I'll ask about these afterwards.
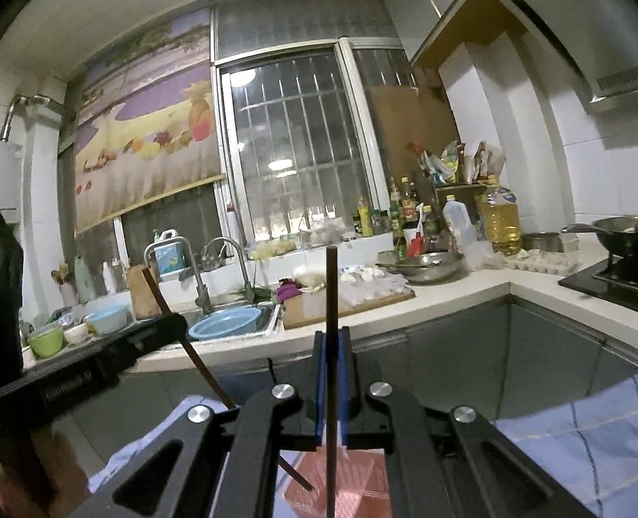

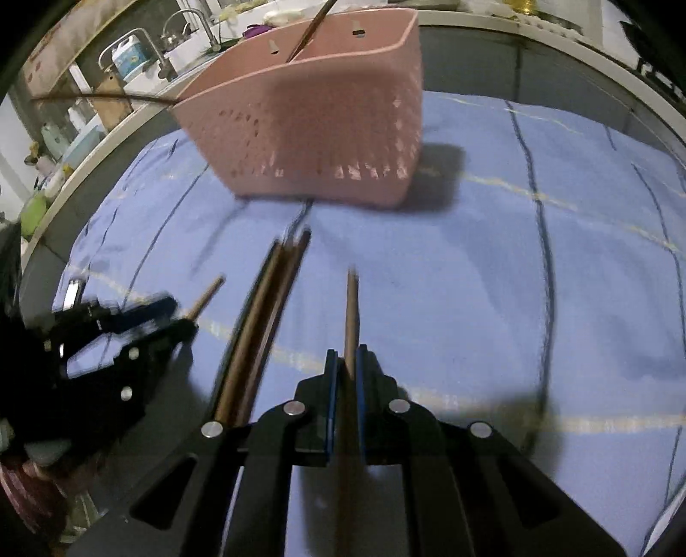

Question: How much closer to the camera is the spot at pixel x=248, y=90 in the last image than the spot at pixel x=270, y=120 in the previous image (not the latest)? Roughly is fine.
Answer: 124cm

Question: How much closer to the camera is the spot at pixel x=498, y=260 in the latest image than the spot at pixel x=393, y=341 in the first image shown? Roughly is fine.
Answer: 55cm

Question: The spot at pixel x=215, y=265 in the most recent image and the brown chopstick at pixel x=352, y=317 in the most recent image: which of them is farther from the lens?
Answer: the spot at pixel x=215, y=265 in the most recent image

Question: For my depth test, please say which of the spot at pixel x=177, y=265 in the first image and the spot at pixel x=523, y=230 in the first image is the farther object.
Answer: the spot at pixel x=177, y=265 in the first image

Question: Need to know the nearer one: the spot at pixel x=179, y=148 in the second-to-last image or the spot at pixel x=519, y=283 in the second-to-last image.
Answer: the spot at pixel x=519, y=283 in the second-to-last image

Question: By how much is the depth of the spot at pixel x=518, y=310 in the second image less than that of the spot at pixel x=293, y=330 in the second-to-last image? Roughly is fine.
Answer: 60cm

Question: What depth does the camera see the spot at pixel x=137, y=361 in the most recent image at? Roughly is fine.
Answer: 11cm

